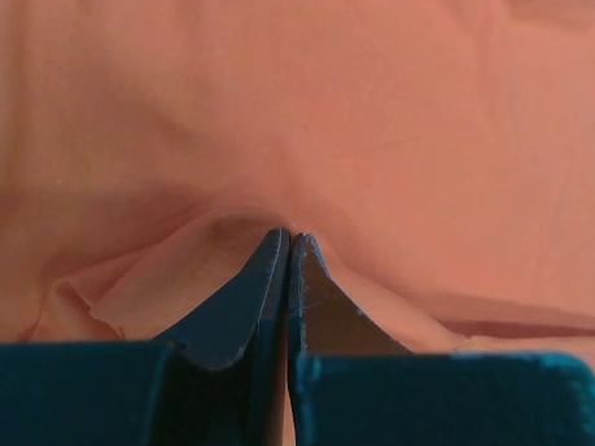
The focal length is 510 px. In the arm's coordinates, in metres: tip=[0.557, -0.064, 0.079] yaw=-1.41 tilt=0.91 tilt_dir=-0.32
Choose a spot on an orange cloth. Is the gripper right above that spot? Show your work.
Orange cloth: at (174, 49)
Where the gripper would land: (219, 210)
Offset right in the image ≈ -0.018 m
Offset up in the image ≈ 0.061 m
Image right, in the arm's axes = (cos(yaw), sin(yaw)) = (cos(-1.41), sin(-1.41)) = (0.160, -0.987)
Image up, in the arm's axes = (-sin(yaw), cos(yaw)) = (0.987, 0.160)
Move = offset right * image right + offset up * image up = -0.018 * (0.160, -0.987) + 0.061 * (0.987, 0.160) = (0.057, 0.028) m
Goal = tip + move = (0.557, -0.064) + (0.057, 0.028) = (0.614, -0.036) m
Distance to move = sqrt(0.057^2 + 0.028^2) = 0.064 m
Lined up (within 0.02 m)? 0.064 >= 0.02, so no
